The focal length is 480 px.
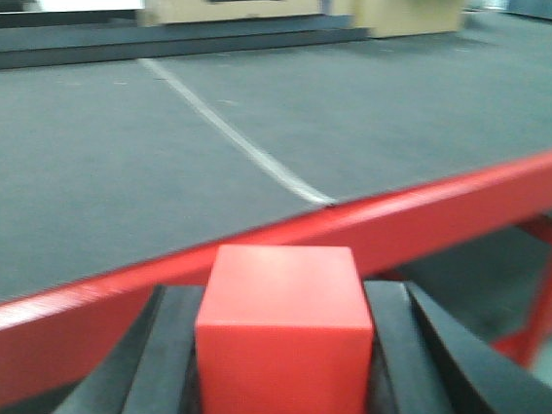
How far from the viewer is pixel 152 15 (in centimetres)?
133.8

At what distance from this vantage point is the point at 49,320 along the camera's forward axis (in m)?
0.454

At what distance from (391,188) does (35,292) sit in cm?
45.5

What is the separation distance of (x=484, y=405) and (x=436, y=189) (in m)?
0.638

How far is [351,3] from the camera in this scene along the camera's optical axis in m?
1.582

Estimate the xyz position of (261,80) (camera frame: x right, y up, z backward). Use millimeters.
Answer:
(-35, 306, -1147)

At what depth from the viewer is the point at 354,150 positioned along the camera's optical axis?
79.3 cm

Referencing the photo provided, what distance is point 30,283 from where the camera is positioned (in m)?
0.484

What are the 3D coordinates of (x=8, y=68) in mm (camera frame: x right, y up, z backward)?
(-668, 346, -1197)

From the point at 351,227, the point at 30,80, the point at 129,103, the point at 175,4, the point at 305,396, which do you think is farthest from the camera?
the point at 175,4

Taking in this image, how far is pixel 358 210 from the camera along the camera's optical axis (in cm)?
62.5

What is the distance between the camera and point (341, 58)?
134.9 centimetres

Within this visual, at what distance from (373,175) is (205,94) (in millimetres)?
495

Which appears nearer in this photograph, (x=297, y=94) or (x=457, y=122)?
(x=457, y=122)

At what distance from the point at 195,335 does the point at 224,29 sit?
138.6cm

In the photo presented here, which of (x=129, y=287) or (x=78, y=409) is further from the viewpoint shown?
(x=129, y=287)

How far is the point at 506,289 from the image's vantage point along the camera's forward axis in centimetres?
173.0

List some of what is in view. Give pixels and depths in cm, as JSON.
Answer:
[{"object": "magnetic block", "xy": [282, 332], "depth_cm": 9.1}]
